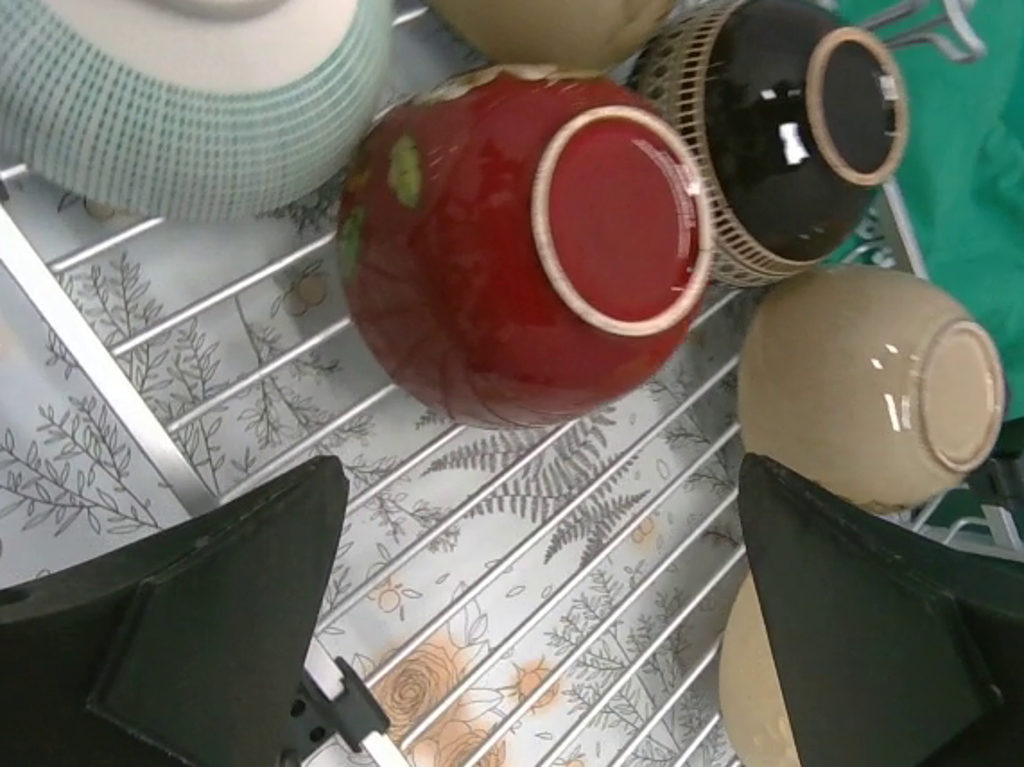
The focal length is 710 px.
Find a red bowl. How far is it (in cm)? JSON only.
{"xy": [528, 230], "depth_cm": 16.7}
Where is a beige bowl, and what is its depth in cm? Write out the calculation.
Pixel: (870, 389)
Edge pixels: (751, 323), (992, 443)
Size in the image = sqrt((992 - 751)^2 + (443 - 323)^2) = 269 px
Real size: about 10.4 cm
Distance = focal length * real size / size in the image = 710 * 10.4 / 269 = 27.4 cm
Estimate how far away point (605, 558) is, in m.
0.308
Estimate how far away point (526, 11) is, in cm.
20.7
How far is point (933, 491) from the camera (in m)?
0.272
